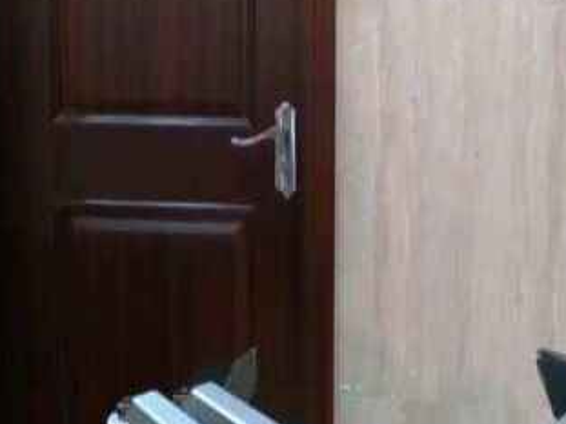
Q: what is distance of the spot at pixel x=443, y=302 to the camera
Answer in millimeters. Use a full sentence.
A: The spot at pixel x=443, y=302 lies at roughly 1095 millimeters from the camera.
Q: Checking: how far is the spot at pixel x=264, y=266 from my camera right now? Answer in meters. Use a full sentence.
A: Along the camera's viewing axis, the spot at pixel x=264, y=266 is 1.260 meters out.
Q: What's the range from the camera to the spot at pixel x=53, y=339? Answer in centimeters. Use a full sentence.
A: The range from the camera to the spot at pixel x=53, y=339 is 136.6 centimeters.
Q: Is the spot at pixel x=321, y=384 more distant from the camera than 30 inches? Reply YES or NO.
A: YES
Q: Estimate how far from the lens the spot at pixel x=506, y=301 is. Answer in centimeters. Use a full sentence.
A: Along the camera's viewing axis, the spot at pixel x=506, y=301 is 107.2 centimeters out.
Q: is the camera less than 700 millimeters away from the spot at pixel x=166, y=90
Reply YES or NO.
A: NO
